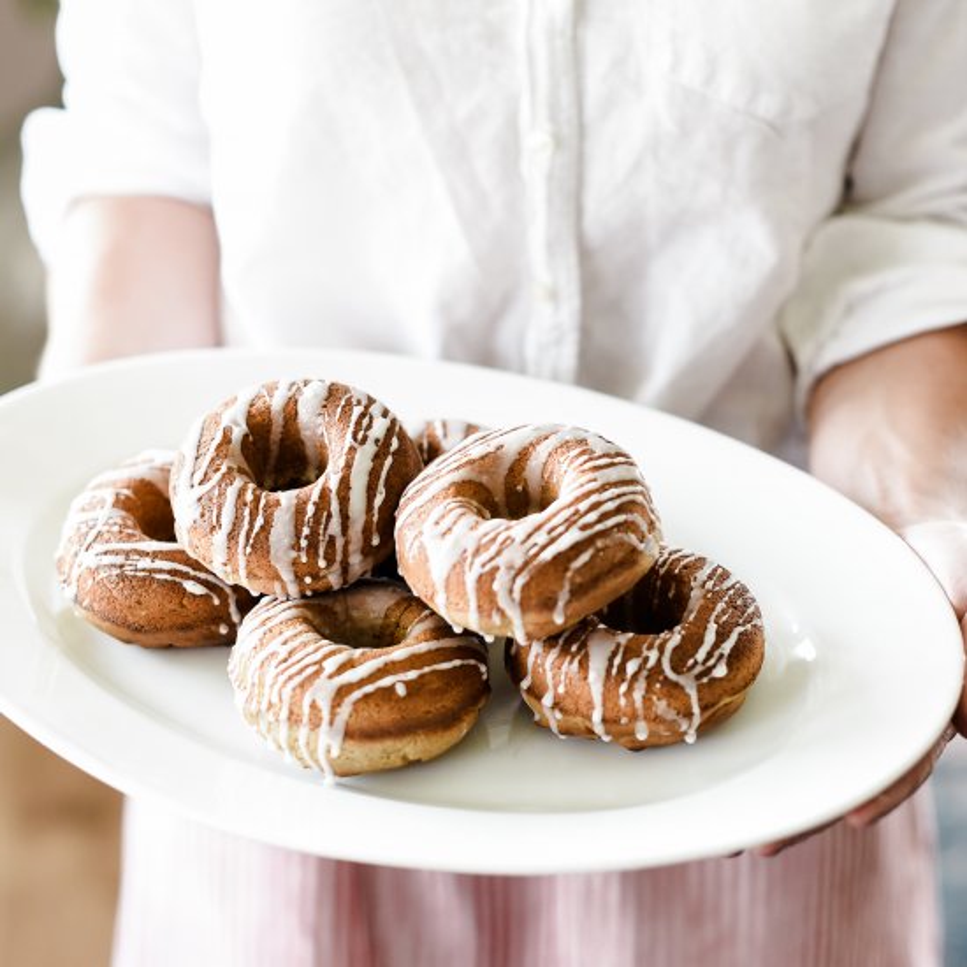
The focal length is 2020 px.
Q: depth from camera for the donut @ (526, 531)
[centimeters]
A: Measured from the camera, the donut @ (526, 531) is 59.7 cm away.
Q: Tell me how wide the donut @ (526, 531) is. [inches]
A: The estimated width of the donut @ (526, 531) is 3.0 in.
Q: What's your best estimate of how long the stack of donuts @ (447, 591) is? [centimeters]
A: A ruler laid along the stack of donuts @ (447, 591) would read about 21.4 cm.
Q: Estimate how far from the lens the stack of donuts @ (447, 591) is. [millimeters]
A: From the viewpoint of this photo, the stack of donuts @ (447, 591) is 594 mm away.
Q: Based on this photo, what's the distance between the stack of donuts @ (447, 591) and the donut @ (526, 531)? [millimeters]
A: The stack of donuts @ (447, 591) and the donut @ (526, 531) are 29 mm apart.
